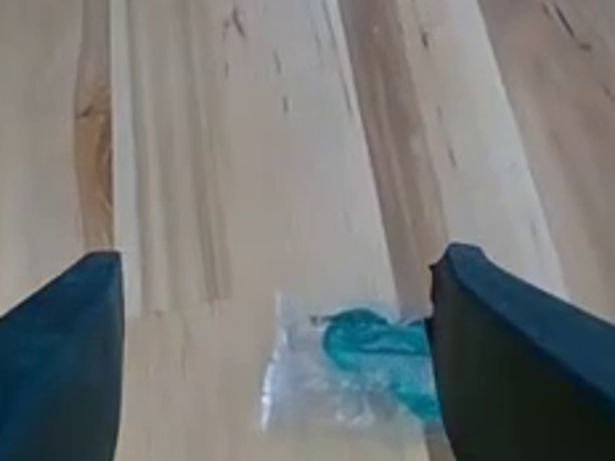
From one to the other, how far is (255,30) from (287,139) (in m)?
0.048

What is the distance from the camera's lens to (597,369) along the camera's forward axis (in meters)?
0.077

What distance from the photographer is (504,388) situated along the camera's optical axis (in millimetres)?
87

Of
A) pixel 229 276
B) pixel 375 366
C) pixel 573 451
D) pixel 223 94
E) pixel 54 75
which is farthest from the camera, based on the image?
pixel 54 75

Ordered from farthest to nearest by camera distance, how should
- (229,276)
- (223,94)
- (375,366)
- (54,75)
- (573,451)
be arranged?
(54,75), (223,94), (229,276), (375,366), (573,451)

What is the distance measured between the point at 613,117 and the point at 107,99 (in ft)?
0.556

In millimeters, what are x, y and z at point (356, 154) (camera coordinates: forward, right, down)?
(271, 14, -24)

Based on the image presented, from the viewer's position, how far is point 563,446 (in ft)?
0.255

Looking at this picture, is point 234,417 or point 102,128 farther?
point 102,128

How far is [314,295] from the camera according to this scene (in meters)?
0.257

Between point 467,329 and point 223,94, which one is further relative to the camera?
point 223,94

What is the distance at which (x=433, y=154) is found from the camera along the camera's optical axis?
0.264 metres

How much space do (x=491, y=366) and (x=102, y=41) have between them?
0.869 ft

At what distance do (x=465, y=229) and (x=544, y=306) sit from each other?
0.163 m

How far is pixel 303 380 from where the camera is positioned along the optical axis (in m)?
0.248

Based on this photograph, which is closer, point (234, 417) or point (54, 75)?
point (234, 417)

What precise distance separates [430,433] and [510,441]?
15.0cm

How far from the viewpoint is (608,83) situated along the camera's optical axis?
10.17 inches

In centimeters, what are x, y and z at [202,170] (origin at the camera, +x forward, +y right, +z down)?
(28.5, -3.5, -2.0)

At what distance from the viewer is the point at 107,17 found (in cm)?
32.5

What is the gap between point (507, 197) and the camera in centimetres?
25.3

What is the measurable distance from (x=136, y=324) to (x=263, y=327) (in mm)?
42

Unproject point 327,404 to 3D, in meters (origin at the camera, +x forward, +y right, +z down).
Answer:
(0.244, 0.004, 0.047)
